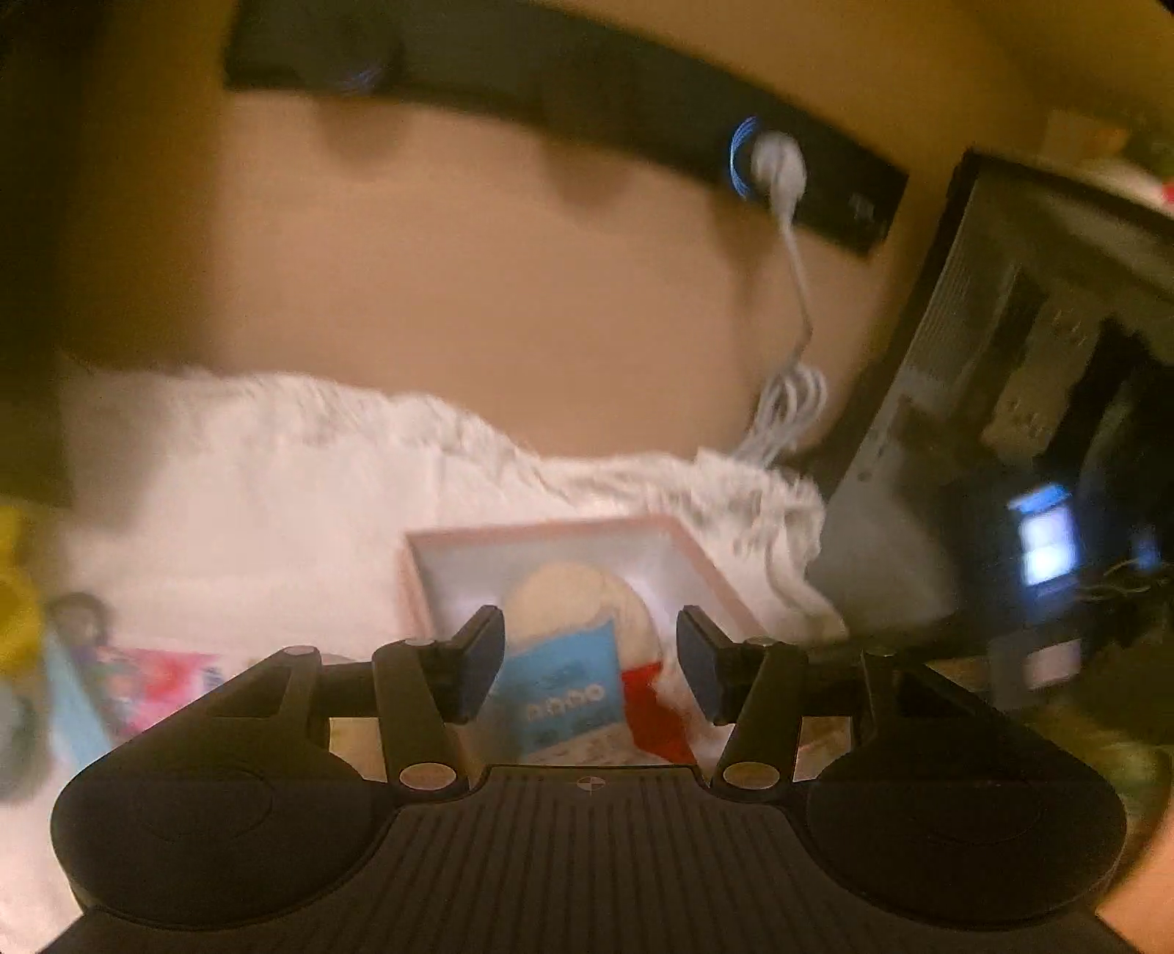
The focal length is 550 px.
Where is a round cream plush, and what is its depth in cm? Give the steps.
Pixel: (560, 597)
Edges: (506, 600), (652, 625)
Span in the image = sqrt((652 - 506)^2 + (625 - 600)^2) = 148 px
Real span ≈ 9.0 cm
Distance from the camera = focal length * real span / span in the image = 550 * 9.0 / 148 = 33.4 cm
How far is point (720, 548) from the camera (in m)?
0.436
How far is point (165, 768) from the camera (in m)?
0.051
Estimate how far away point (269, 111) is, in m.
0.243
